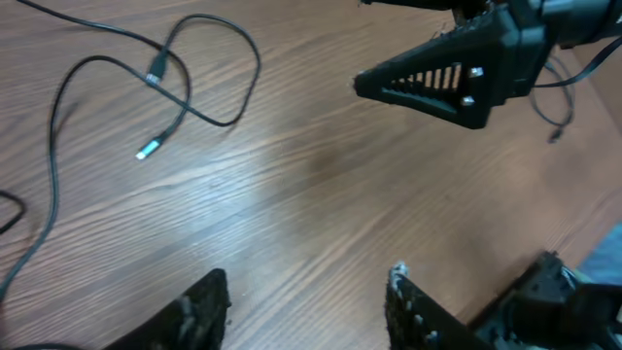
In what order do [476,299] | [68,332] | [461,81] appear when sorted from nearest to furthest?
[461,81] → [68,332] → [476,299]

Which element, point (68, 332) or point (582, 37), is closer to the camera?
point (582, 37)

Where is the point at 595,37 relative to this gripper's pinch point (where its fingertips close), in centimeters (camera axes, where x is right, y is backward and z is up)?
(16.3, -8.4, 11.3)

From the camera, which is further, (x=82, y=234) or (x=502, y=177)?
(x=502, y=177)

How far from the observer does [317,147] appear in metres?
0.444

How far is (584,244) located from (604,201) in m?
0.124

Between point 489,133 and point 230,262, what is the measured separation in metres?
0.494

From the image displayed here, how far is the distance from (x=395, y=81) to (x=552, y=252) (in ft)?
1.844

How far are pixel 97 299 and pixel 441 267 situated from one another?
438mm

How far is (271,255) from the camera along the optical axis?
1.276 ft

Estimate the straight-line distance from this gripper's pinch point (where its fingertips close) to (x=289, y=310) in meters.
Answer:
0.314

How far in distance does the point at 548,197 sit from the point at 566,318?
0.297 metres

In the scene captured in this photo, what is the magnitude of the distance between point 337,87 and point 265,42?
124mm

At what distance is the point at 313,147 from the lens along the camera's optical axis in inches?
17.41

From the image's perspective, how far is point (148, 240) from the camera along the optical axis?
0.347 m

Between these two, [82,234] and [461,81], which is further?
[82,234]

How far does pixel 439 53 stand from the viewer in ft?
0.521

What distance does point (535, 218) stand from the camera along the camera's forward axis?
560 millimetres

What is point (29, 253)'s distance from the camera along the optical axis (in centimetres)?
30.8

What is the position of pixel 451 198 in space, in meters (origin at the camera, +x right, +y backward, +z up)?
(0.223, -0.504, -0.037)

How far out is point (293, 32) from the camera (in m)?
0.476

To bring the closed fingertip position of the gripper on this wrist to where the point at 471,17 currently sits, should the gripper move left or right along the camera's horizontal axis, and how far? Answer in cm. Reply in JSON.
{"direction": "right", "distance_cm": 11.2}

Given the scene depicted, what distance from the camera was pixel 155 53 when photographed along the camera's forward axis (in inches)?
15.69

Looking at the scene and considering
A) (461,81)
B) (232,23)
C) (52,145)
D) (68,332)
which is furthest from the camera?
(232,23)

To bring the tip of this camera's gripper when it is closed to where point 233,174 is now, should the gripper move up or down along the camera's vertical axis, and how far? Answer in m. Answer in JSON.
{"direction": "up", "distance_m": 0.035}

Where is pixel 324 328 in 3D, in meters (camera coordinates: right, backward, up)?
(0.015, -0.390, -0.189)

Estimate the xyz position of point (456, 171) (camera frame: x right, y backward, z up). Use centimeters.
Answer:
(23.8, -52.1, 0.7)
